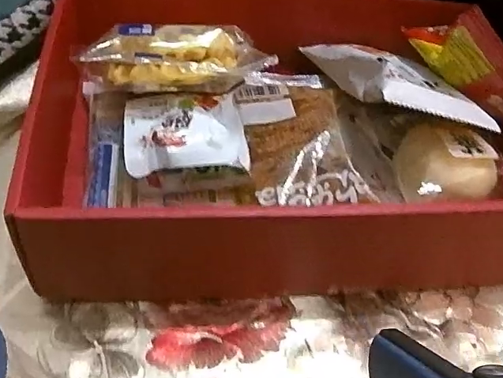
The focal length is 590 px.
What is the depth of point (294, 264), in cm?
26.6
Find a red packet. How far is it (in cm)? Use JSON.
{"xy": [468, 58], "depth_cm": 29.1}
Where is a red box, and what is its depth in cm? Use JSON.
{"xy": [294, 249], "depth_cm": 25.7}
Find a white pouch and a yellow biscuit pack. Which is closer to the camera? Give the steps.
White pouch: at (184, 136), depth: about 27.7 cm
Yellow biscuit pack: at (164, 52), depth: about 30.6 cm
Compare the depths: 27.7 < 30.6
Closer to the camera: white pouch
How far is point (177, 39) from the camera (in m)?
0.308
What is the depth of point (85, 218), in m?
0.238
